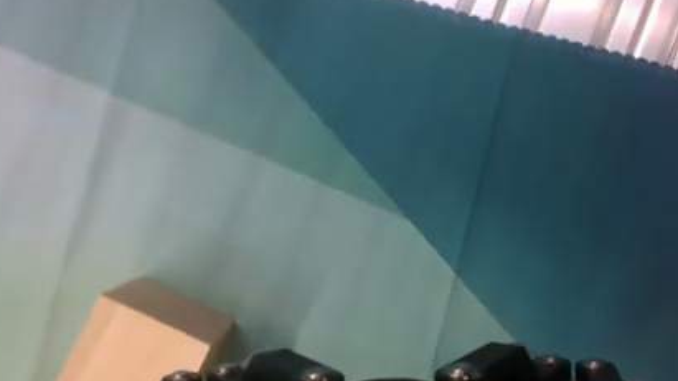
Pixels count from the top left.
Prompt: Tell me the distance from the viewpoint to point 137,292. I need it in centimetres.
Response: Estimated at 40.1 centimeters.

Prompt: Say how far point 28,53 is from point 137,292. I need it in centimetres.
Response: It's about 15.0 centimeters.

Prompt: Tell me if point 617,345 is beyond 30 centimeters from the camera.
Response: Yes

